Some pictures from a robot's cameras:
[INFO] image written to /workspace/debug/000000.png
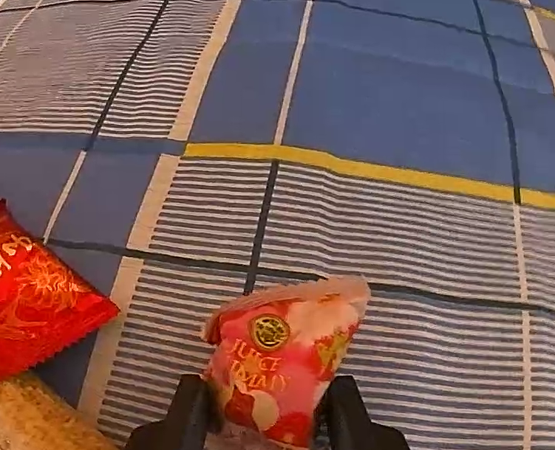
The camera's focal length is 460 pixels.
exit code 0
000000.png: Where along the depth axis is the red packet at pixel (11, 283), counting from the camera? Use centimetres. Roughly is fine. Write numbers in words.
twelve centimetres
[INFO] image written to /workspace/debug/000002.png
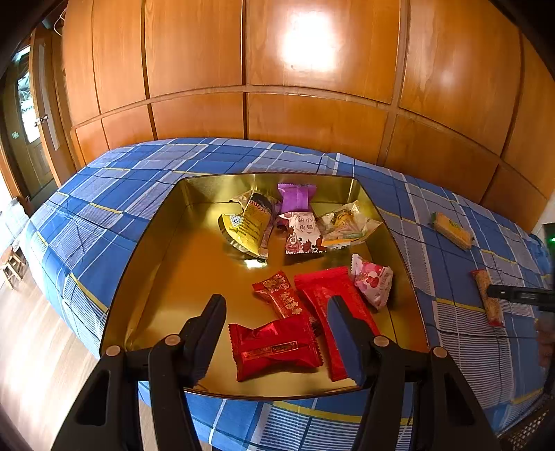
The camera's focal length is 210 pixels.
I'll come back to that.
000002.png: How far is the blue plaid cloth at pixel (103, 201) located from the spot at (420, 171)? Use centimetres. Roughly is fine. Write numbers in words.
seventy-nine centimetres
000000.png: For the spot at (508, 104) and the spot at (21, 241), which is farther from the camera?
the spot at (508, 104)
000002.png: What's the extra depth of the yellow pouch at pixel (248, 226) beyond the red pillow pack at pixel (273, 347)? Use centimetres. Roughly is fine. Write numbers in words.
eight centimetres
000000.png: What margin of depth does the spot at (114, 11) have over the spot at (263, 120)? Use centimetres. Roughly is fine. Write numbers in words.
five centimetres
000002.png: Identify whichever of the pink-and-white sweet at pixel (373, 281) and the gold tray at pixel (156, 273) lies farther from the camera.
the gold tray
